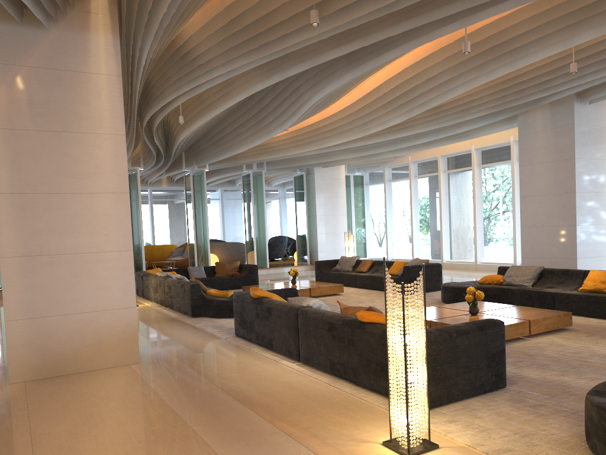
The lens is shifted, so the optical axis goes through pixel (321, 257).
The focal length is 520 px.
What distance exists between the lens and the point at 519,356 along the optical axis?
5.32 meters

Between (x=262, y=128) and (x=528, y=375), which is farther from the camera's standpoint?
(x=262, y=128)

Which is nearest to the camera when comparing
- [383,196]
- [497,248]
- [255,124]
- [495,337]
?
[495,337]

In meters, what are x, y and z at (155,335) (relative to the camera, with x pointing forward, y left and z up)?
(7.41, 2.34, -1.10)

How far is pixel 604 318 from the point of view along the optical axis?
7038mm

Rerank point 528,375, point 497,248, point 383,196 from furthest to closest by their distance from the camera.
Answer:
1. point 383,196
2. point 497,248
3. point 528,375

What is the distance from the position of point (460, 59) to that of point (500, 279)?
3.62 meters

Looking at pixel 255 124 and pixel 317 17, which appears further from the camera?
pixel 255 124

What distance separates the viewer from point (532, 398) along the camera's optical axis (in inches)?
159

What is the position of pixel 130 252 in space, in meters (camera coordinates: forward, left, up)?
(5.74, 2.08, 0.06)

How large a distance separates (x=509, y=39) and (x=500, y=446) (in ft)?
18.9

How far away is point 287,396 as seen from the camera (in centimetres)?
442

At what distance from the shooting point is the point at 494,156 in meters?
14.6

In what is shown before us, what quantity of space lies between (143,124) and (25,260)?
565cm

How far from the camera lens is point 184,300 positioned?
8976 millimetres

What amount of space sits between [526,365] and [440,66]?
16.7 ft

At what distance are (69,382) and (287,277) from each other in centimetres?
1076

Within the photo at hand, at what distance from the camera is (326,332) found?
16.1ft

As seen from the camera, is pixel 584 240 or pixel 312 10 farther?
pixel 584 240

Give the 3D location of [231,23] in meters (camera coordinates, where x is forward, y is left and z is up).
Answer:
(6.21, 1.06, 2.76)

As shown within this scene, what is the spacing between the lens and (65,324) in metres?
5.43

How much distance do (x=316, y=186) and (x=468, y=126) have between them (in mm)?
7028

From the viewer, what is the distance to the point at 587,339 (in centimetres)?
592
